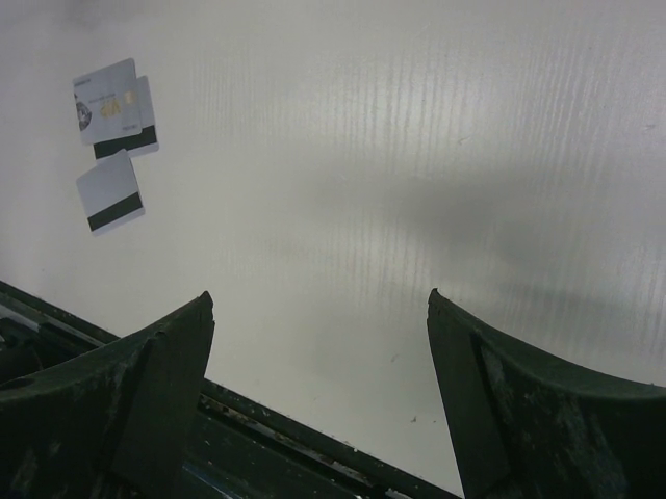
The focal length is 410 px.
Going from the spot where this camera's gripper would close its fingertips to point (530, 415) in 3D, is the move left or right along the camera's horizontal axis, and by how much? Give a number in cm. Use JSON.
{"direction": "right", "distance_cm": 4.0}

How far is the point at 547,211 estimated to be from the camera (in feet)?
0.564

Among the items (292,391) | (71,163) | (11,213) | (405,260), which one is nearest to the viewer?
(405,260)

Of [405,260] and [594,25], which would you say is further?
[405,260]

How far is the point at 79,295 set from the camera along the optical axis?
1.300 ft

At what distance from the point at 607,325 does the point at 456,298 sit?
6.3 centimetres

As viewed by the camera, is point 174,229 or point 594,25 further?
point 174,229

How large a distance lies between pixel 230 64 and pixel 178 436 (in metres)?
0.213

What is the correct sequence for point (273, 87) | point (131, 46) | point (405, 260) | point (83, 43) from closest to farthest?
point (405, 260)
point (273, 87)
point (131, 46)
point (83, 43)

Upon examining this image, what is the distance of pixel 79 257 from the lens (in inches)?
15.07

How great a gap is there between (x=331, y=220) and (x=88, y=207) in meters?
0.253

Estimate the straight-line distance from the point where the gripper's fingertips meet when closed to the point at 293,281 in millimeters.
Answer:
104

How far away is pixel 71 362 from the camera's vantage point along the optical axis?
3.55 inches

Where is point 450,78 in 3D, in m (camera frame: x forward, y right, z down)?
(0.183, 0.052, -0.078)

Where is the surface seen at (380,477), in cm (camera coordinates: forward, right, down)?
(24.7, 2.7, 13.8)

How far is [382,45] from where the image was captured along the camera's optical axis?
0.644ft

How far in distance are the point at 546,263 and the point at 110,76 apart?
0.327 metres

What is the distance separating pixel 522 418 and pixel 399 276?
0.462 feet

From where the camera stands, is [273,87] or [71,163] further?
[71,163]

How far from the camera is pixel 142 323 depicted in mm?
347

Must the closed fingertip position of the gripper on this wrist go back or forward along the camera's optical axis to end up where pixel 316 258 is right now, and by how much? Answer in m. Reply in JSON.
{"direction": "forward", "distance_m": 0.090}

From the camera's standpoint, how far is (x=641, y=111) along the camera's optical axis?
0.150 m

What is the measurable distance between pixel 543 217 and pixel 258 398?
0.713ft

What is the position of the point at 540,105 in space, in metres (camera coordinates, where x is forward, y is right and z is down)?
(0.166, 0.084, -0.060)

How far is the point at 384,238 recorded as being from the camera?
0.702 feet

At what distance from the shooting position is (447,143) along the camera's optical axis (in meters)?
0.189

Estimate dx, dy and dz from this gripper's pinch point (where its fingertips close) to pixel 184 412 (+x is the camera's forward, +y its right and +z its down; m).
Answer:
(-0.030, -0.038, 0.027)
